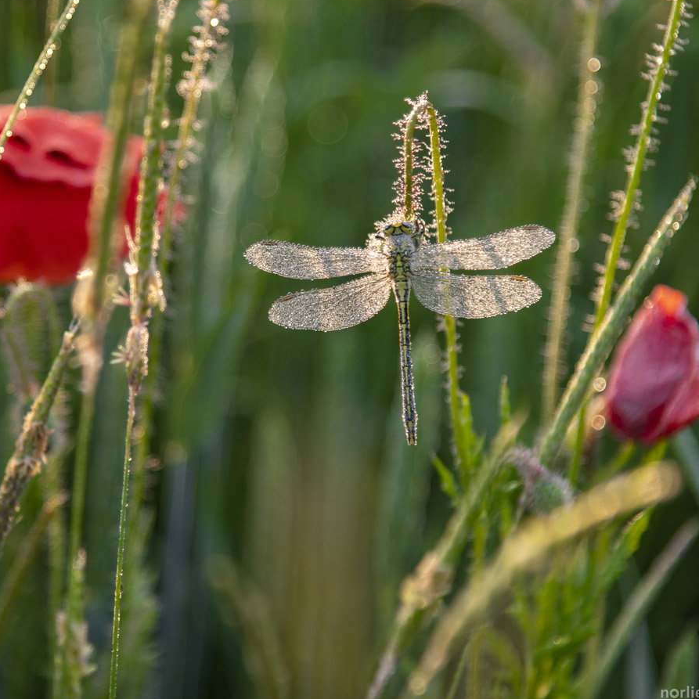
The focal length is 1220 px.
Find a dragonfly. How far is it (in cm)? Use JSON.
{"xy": [401, 278], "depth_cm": 29.0}
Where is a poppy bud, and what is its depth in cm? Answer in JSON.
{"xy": [661, 372], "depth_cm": 28.2}
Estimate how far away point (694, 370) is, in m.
0.284
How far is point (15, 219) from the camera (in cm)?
33.5
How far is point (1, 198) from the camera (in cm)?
33.8
